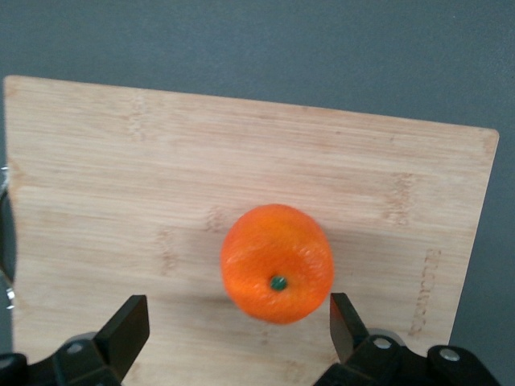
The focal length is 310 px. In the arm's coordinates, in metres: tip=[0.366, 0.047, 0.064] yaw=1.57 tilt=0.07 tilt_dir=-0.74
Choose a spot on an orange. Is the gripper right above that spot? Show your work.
Orange: pixel (276, 255)
Spot straight below the gripper: (242, 304)
Offset right in the image ≈ 0.019 m
Offset up in the image ≈ 0.030 m
Image right, in the arm's axes = (cos(yaw), sin(yaw)) = (cos(1.57), sin(1.57)) = (0.001, 1.000)
Image up, in the arm's axes = (-sin(yaw), cos(yaw)) = (-1.000, 0.001)
Move = offset right × image right + offset up × image up = 0.019 × (0.001, 1.000) + 0.030 × (-1.000, 0.001) = (-0.030, 0.019) m
New position = tip + move = (0.366, 0.047) + (-0.030, 0.019) = (0.336, 0.066) m
Length of the move = √((-0.030)² + 0.019²) = 0.036 m
Lined up (within 0.02 m)? 0.036 ≥ 0.02, so no
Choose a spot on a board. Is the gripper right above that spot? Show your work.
Board: pixel (133, 180)
Spot straight below the gripper: (242, 304)
Offset right in the image ≈ -0.079 m
Offset up in the image ≈ 0.067 m
Image right, in the arm's axes = (cos(yaw), sin(yaw)) = (cos(1.57), sin(1.57)) = (0.001, 1.000)
Image up, in the arm's axes = (-sin(yaw), cos(yaw)) = (-1.000, 0.001)
Move = offset right × image right + offset up × image up = -0.079 × (0.001, 1.000) + 0.067 × (-1.000, 0.001) = (-0.067, -0.079) m
New position = tip + move = (0.366, 0.047) + (-0.067, -0.079) = (0.299, -0.032) m
Length of the move = √((-0.067)² + (-0.079)²) = 0.104 m
Lined up (within 0.02 m)? 0.104 ≥ 0.02, so no
